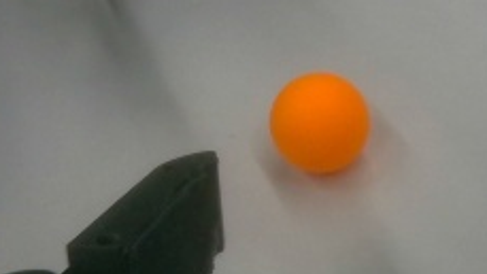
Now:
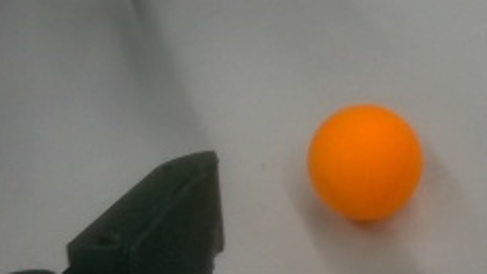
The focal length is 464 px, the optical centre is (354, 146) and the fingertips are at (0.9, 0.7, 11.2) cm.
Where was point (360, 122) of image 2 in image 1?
[315, 87]
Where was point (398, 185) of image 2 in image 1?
[350, 140]
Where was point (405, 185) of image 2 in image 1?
[356, 141]
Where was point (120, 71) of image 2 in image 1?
[101, 64]
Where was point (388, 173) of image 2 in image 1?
[340, 129]
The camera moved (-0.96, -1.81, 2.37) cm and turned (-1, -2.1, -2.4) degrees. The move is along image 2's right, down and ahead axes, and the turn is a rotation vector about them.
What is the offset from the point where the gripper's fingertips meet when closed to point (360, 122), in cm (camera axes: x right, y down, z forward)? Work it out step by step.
Same point in image 1: (315, 87)
Lens distortion: small
Without the rotation = (315, 87) rotated by (1, 2.1, 2.4) degrees = (335, 78)
Parallax in y = 78 - 122 = -44 px
Pixels from centre = 78 - 146 = -68 px
Depth = (focal length * move down - pixels from centre * move ahead) / parallax = (464 * (-1.81) - (-68) * 2.37) / (-44) = (-839.84 - (-161.16)) / (-44) = -678.68 / (-44) = 15.4 cm
Right of the camera = (x - centre x) * depth / focal length = (360 - 354) * 15.4 / 464 = 0.2 cm
Down from the camera = (y - centre y) * depth / focal length = (122 - 146) * 15.4 / 464 = -0.8 cm
From the fingertips = (right, down, depth) - fingertips = (0.2, -0.8, 15.4) - (0.9, 0.7, 11.2) = (-0.7, -1.5, 4.2) cm
Would the fingertips close on that exact spot? no
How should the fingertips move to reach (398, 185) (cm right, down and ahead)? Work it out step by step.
Same point in image 1: (350, 140)
Lens distortion: small
Without the rotation = (350, 140) rotated by (1, 2.1, 2.4) degrees = (367, 132)
Parallax in y = 132 - 185 = -53 px
Pixels from centre = 132 - 146 = -14 px
Depth = (focal length * move down - pixels from centre * move ahead) / parallax = (464 * (-1.81) - (-14) * 2.37) / (-53) = (-839.84 - (-33.18)) / (-53) = -806.66 / (-53) = 15.2 cm
Right of the camera = (x - centre x) * depth / focal length = (398 - 354) * 15.2 / 464 = 1.4 cm
Down from the camera = (y - centre y) * depth / focal length = (185 - 146) * 15.2 / 464 = 1.3 cm
From the fingertips = (right, down, depth) - fingertips = (1.4, 1.3, 15.2) - (0.9, 0.7, 11.2) = (0.5, 0.6, 4.0) cm
Would the fingertips close on that exact spot? no
